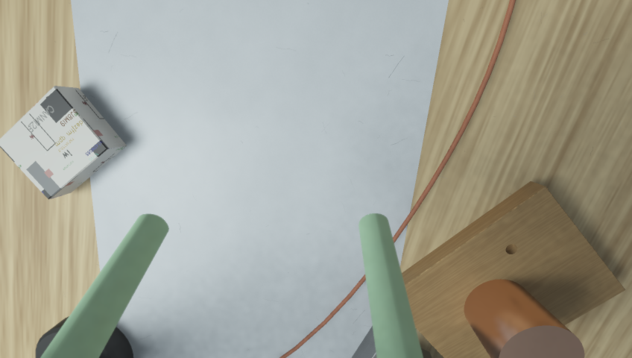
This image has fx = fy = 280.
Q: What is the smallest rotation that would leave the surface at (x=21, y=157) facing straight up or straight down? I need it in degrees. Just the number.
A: 0
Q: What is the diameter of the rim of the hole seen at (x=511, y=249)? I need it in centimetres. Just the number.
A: 0.9
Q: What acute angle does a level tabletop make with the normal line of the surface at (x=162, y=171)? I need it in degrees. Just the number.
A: 90
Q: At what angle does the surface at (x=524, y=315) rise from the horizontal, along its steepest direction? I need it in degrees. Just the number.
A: 90
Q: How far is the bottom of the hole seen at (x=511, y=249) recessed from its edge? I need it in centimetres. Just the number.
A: 0.6
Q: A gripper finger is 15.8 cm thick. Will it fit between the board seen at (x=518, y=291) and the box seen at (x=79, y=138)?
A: yes
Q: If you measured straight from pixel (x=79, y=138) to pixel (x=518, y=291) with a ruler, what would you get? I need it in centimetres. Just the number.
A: 36.0
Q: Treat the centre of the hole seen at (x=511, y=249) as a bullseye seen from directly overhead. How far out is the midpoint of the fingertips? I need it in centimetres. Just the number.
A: 18.1
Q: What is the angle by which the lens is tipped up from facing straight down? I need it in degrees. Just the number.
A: 14
